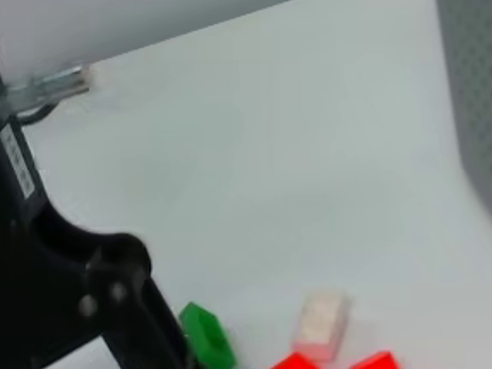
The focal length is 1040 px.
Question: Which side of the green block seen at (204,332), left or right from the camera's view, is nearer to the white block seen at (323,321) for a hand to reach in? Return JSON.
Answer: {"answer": "right"}

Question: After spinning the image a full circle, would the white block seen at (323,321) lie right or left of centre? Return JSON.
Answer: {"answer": "right"}

